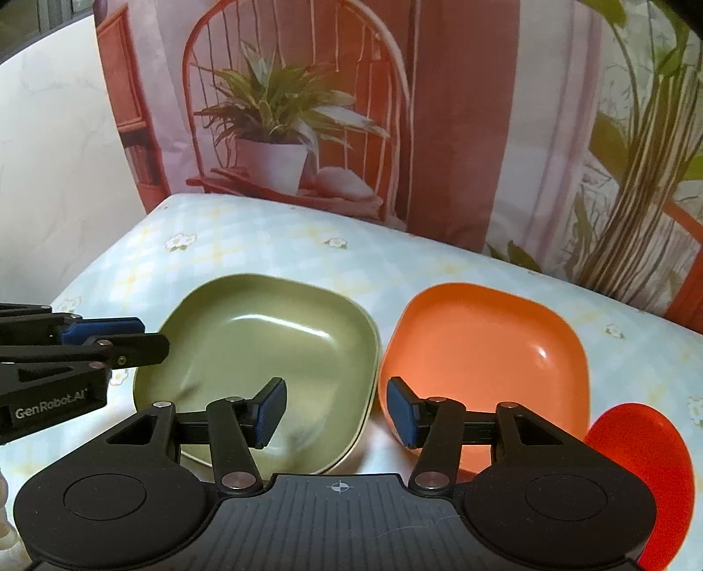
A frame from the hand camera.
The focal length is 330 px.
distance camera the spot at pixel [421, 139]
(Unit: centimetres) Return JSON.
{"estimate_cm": 34.1}

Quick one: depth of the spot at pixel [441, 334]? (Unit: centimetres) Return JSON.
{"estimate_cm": 23.9}

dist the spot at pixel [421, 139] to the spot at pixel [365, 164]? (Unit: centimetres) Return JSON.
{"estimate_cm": 8.7}

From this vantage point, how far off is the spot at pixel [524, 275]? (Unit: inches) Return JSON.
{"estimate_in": 12.1}

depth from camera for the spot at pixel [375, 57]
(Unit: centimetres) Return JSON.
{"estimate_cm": 28.8}

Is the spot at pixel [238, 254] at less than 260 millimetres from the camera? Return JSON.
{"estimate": false}

